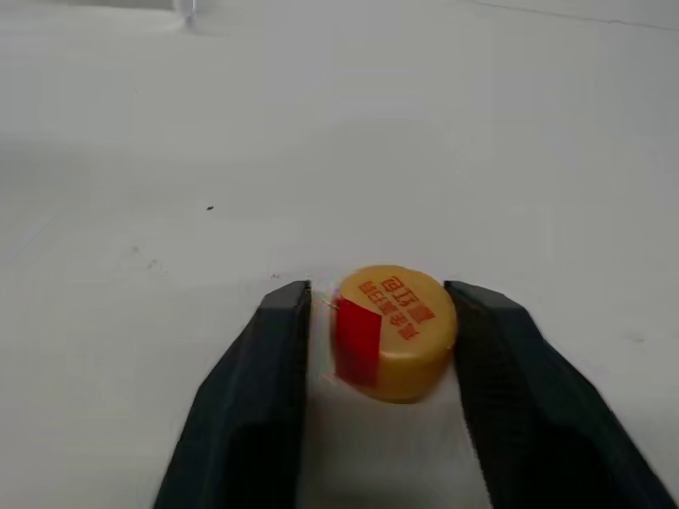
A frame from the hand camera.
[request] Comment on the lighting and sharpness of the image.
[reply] Dim, soft lighting; slightly blurry
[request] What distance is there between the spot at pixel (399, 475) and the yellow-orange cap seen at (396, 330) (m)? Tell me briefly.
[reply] Around 0.031 meters.
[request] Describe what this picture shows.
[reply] Two dark gripper fingers are positioned on either side of a yellow-orange cap with red printed characters and a red patch, over a pale, mostly bare surface.
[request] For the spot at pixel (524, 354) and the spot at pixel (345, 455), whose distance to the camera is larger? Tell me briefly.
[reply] Probably the spot at pixel (345, 455).
